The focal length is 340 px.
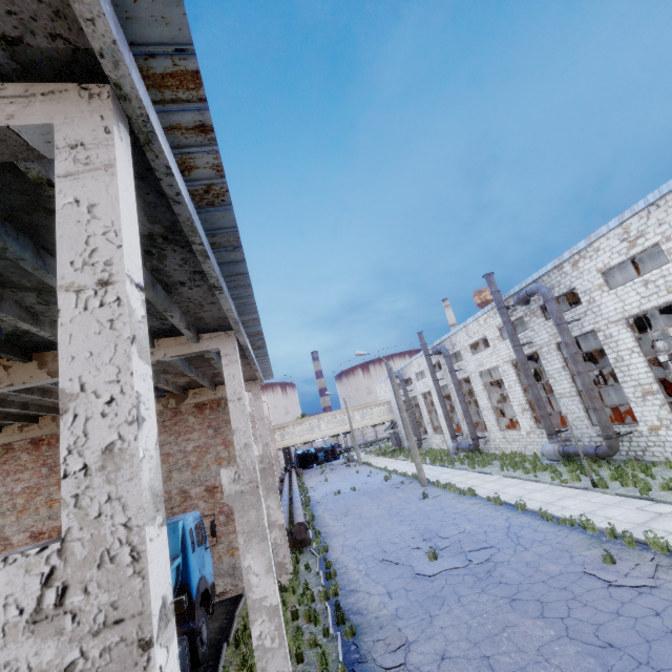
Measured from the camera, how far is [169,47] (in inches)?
97.6

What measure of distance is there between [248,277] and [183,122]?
3.12m

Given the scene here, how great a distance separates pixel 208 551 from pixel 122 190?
1215 cm

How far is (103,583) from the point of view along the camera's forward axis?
5.43 ft

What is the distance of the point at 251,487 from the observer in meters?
7.26

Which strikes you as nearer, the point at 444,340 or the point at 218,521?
the point at 218,521

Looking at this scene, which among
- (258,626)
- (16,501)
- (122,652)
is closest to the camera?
(122,652)

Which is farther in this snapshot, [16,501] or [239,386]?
[16,501]

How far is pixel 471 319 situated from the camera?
28.3 meters

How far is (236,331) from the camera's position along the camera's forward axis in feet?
25.2

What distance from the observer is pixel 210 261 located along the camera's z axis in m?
4.75

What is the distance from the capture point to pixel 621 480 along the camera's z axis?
49.3 ft

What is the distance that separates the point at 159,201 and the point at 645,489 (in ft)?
59.2

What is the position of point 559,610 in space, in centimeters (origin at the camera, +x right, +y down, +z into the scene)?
(513, 631, 773)

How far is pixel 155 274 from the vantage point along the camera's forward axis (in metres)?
5.37

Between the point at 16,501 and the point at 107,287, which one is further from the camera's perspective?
the point at 16,501

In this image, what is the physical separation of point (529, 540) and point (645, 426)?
404 inches

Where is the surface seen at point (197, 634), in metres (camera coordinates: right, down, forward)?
(-3.55, 7.69, 8.65)

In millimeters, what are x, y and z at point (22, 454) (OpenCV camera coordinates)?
(-12608, 4752, 13516)

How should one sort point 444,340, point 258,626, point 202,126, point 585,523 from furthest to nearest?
point 444,340, point 585,523, point 258,626, point 202,126

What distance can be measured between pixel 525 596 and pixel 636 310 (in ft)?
47.0

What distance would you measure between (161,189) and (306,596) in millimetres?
12962

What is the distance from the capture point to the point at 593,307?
59.0ft
